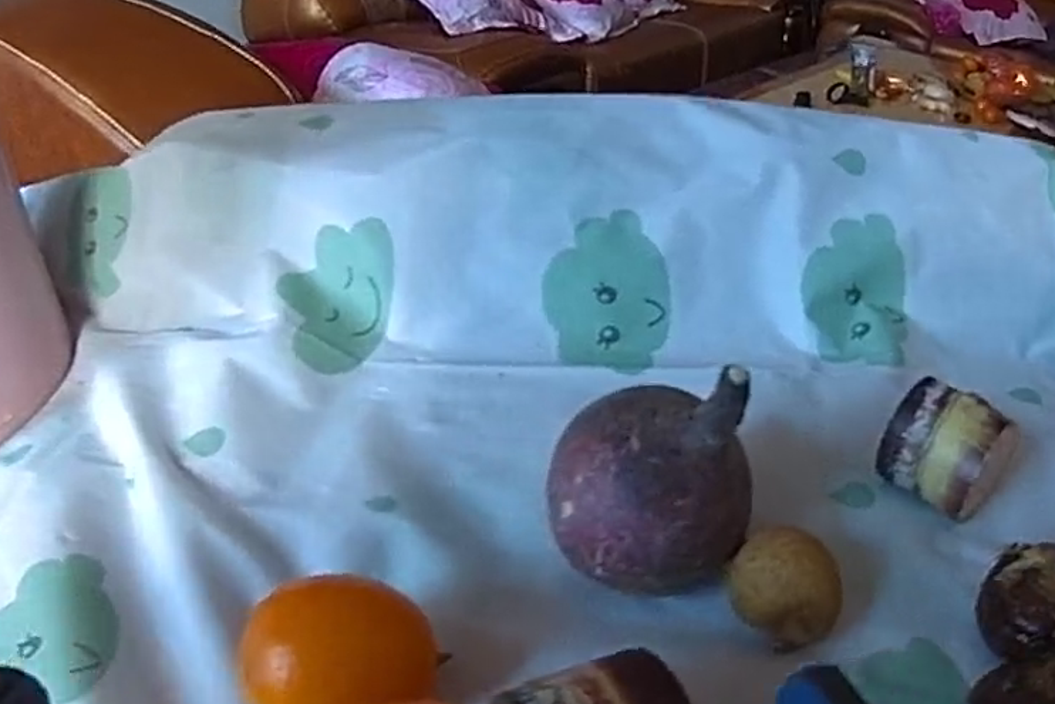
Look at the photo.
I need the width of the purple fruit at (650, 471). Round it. approximately 5 centimetres
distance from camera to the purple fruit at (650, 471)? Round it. approximately 18 centimetres
